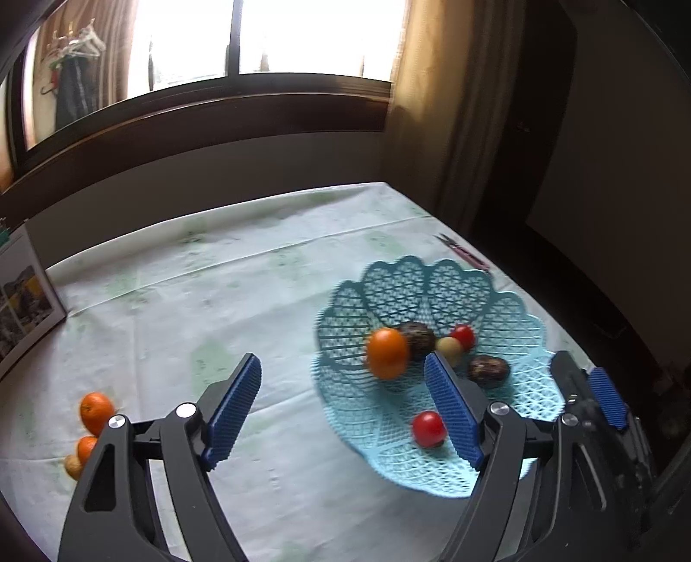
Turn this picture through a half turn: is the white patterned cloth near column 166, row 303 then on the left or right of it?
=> right
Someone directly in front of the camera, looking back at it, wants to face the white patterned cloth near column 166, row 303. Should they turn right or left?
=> right
